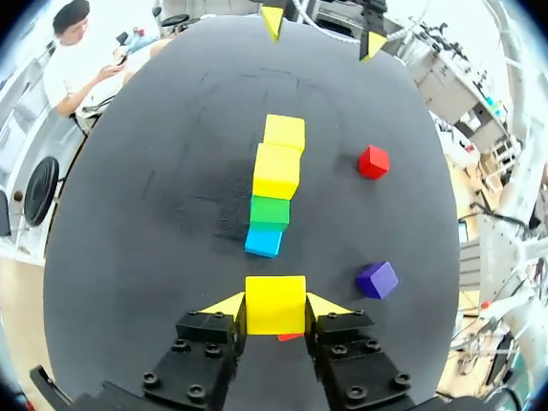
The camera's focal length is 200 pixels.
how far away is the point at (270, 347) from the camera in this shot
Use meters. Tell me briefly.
The point at (270, 347) is at a depth of 0.169 meters.
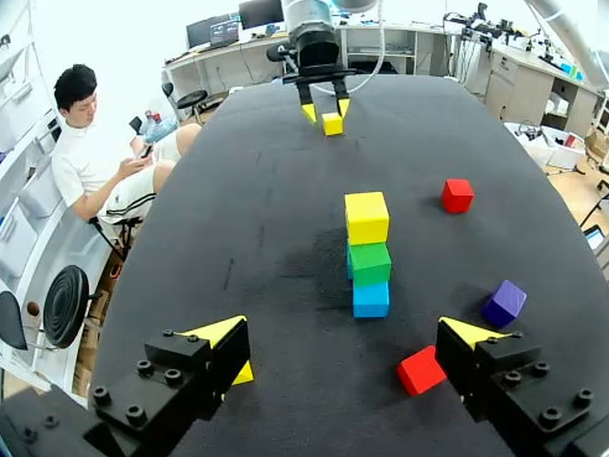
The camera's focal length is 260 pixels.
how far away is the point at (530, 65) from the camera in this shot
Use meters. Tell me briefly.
The point at (530, 65) is at a depth of 0.995 meters.
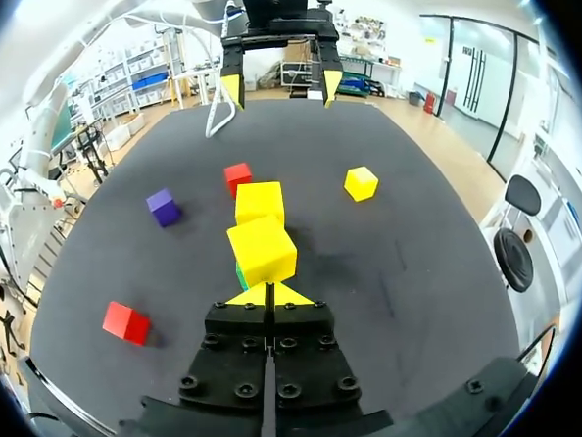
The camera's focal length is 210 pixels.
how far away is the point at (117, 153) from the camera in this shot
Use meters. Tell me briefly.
The point at (117, 153) is at a depth of 1.886 meters.
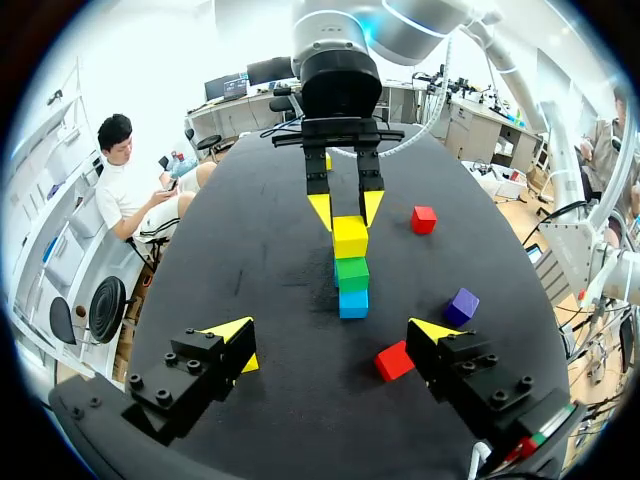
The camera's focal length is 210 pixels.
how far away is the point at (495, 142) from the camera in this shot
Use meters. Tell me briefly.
The point at (495, 142) is at a depth of 1.379 meters.
